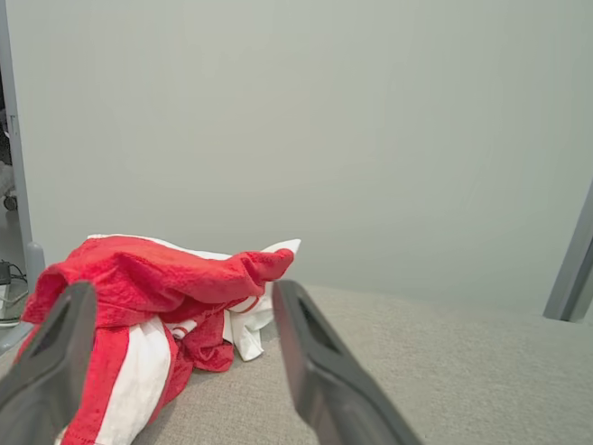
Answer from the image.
point column 423, row 327 compared to point column 590, row 30, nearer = point column 423, row 327
point column 423, row 243 camera range = 31 inches
farther from lens, point column 422, row 184 or point column 145, row 444 = point column 422, row 184
sensor-to-point column 587, row 235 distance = 31 inches
point column 366, row 286 distance from viewpoint = 33 inches
distance between point column 366, row 286 and point column 423, row 327 = 14 inches
